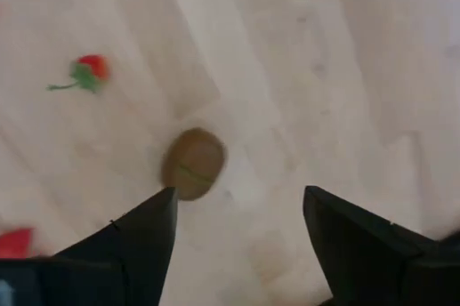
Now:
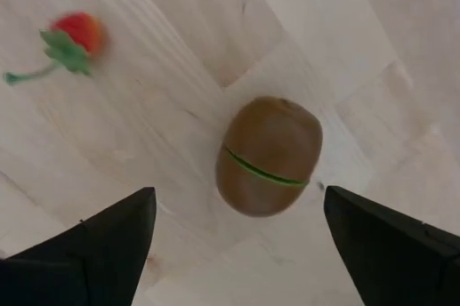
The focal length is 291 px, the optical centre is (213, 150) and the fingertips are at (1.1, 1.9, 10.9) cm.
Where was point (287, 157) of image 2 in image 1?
[203, 165]
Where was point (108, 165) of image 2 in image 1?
[90, 153]
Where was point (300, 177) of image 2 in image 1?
[211, 180]
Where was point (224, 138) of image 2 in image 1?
[170, 149]
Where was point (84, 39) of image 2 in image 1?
[98, 71]
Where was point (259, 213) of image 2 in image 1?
[182, 198]
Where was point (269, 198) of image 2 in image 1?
[190, 190]
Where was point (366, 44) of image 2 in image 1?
[263, 111]
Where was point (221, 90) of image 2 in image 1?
[175, 121]
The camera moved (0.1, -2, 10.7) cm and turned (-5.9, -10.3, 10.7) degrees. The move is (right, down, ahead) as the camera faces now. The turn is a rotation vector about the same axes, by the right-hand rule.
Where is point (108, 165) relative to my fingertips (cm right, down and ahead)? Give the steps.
Match in image 1: (90, 153)
Lens distortion: small
Corrected for the turn = (90, 153) rotated by (5.9, 10.3, -10.7) degrees = (147, 141)
Shift in x = 147 − 108 = 39 px
Pixels from centre = 147 − 213 = -66 px
Depth = (focal length × move right − pixels from centre × move ahead) ÷ shift = (291 × 0.1 − (-66) × 10.7) ÷ 39 = (29.1 − (-706.2)) ÷ 39 = 735.3 ÷ 39 = 18.9 cm
Right of the camera = (x − centre x) × depth ÷ focal length = (108 − 213) × 18.9 ÷ 291 = -6.8 cm
Down from the camera = (y − centre y) × depth ÷ focal length = (165 − 150) × 18.9 ÷ 291 = 1.0 cm
From the fingertips = (right, down, depth) − fingertips = (-6.8, 1.0, 18.9) − (1.1, 1.9, 10.9) = (-7.9, -0.9, 8.0) cm
Between the fingers? no
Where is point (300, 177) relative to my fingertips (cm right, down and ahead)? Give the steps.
Match in image 1: (211, 180)
Lens distortion: small
Corrected for the turn = (211, 180) rotated by (5.9, 10.3, -10.7) degrees = (266, 145)
Shift in x = 266 − 300 = -34 px
Pixels from centre = 266 − 213 = 53 px
Depth = (focal length × move right − pixels from centre × move ahead) ÷ shift = (291 × 0.1 − 53 × 10.7) ÷ (-34) = (29.1 − 567.1) ÷ (-34) = -538 ÷ (-34) = 15.8 cm
Right of the camera = (x − centre x) × depth ÷ focal length = (300 − 213) × 15.8 ÷ 291 = 4.7 cm
Down from the camera = (y − centre y) × depth ÷ focal length = (177 − 150) × 15.8 ÷ 291 = 1.5 cm
From the fingertips = (right, down, depth) − fingertips = (4.7, 1.5, 15.8) − (1.1, 1.9, 10.9) = (3.6, -0.4, 4.9) cm
Between the fingers? no
